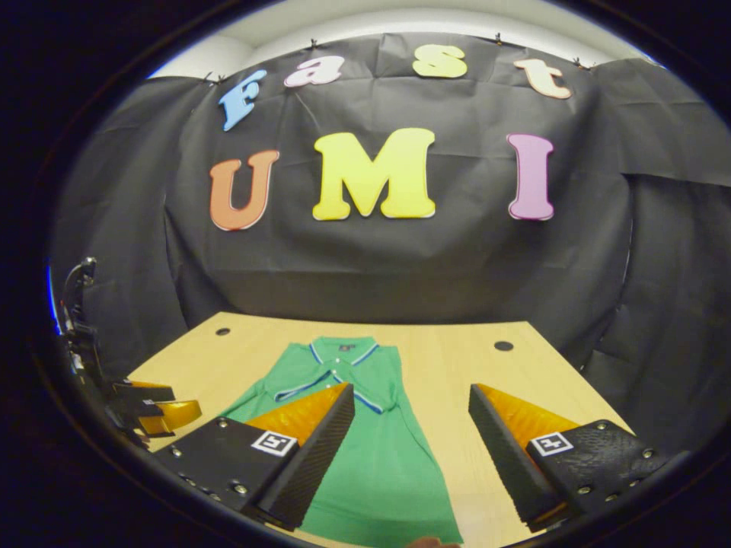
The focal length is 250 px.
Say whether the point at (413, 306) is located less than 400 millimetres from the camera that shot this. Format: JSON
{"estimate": false}
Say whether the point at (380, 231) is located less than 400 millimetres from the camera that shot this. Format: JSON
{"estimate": false}
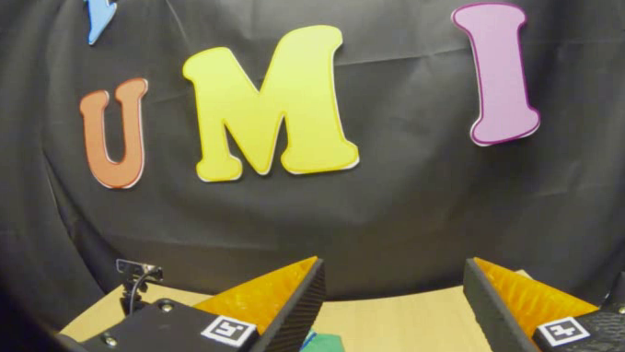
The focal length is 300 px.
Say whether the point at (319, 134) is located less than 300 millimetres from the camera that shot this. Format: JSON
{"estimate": false}
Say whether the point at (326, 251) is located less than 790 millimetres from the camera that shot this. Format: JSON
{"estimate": true}
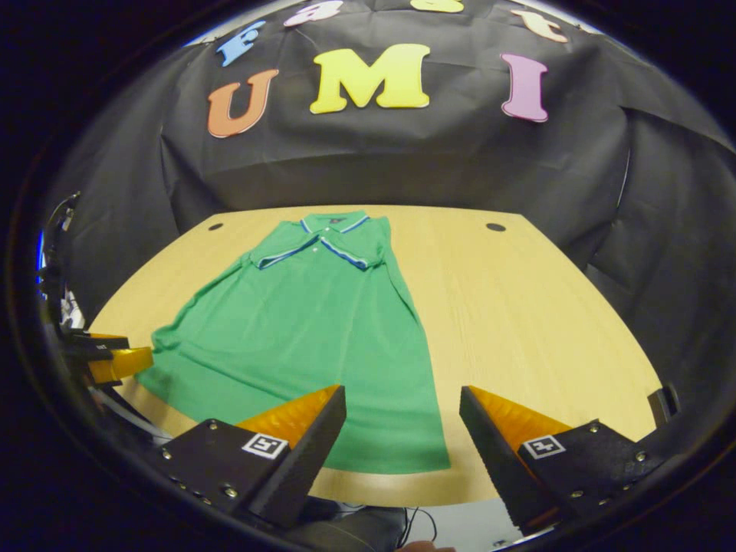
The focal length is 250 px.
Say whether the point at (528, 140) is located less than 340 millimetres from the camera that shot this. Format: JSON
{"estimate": false}
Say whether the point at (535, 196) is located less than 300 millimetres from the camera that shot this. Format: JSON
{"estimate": false}
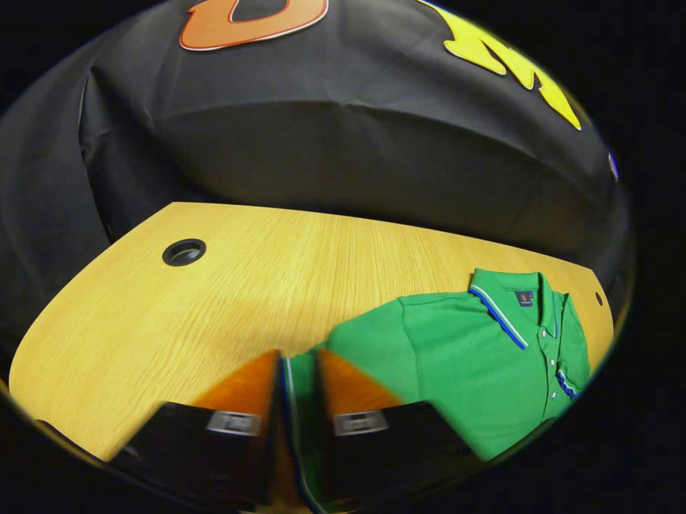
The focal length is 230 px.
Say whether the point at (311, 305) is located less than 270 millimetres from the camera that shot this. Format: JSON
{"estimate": true}
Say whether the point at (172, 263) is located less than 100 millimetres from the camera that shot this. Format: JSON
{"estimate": false}
